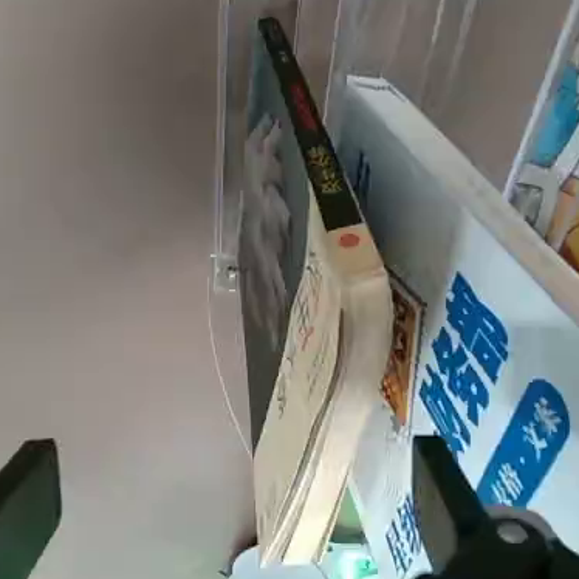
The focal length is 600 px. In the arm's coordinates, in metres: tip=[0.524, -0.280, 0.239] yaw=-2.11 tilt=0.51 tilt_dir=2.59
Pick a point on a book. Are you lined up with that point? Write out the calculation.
Book: at (315, 288)
Where the gripper would land: (257, 148)
Gap right in the image ≈ 0.021 m
Gap up in the image ≈ 0.009 m, ignoring height (the point only appears below the landing spot because of the viewpoint)
Image right, in the arm's axes = (cos(yaw), sin(yaw)) = (cos(-2.11), sin(-2.11)) = (-0.513, -0.858)
Image up, in the arm's axes = (-sin(yaw), cos(yaw)) = (0.858, -0.513)
Move = gap right × image right + gap up × image up = 0.021 × (-0.513, -0.858) + 0.009 × (0.858, -0.513) = (-0.003, -0.023) m
Goal = tip + move = (0.524, -0.280) + (-0.003, -0.023) = (0.521, -0.303) m
Distance to move = √((-0.003)² + (-0.023)²) = 0.023 m
Lined up (within 0.02 m)? 0.023 ≥ 0.02, so no
